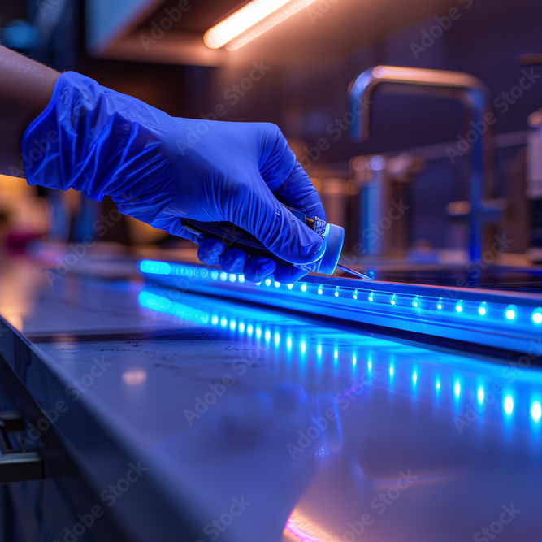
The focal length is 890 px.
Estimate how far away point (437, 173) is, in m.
1.279
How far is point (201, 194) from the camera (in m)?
0.589
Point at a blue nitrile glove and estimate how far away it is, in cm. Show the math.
Pixel: (177, 174)
Edge pixels: (38, 118), (321, 240)
Size in the image = √((321 − 38)² + (240 − 118)²) = 308 px
True size ≈ 20.5 cm
Distance from the camera = focal length × true size / size in the image = 890 × 20.5 / 308 = 59.2 cm
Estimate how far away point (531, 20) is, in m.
1.062
